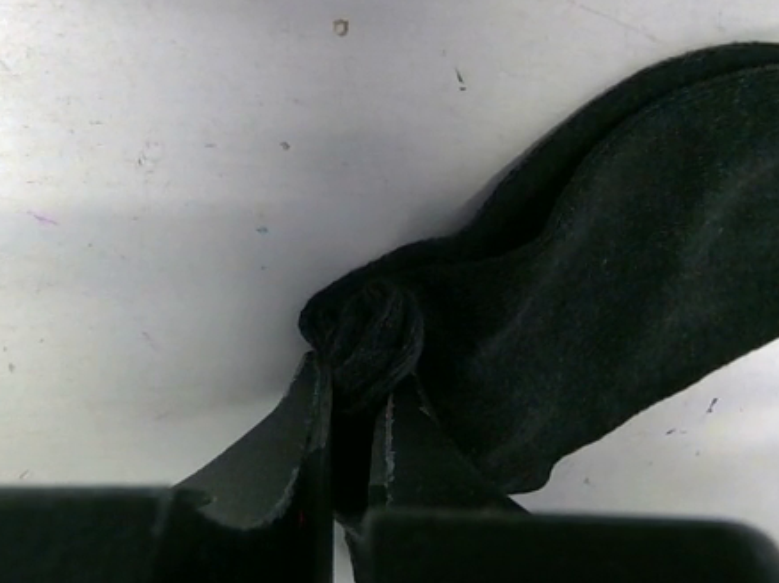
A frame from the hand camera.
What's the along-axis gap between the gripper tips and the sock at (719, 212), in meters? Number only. 0.039
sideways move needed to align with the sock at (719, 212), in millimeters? 83 right
